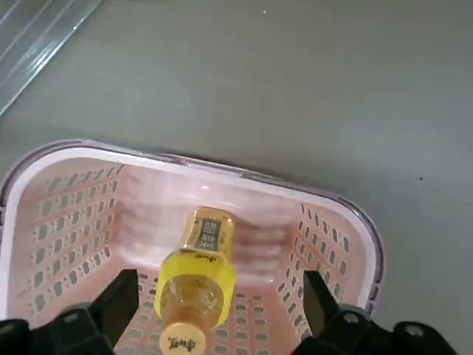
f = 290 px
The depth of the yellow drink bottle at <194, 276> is twenty-one centimetres.
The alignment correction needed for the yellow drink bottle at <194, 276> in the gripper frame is three centimetres left and three centimetres down.
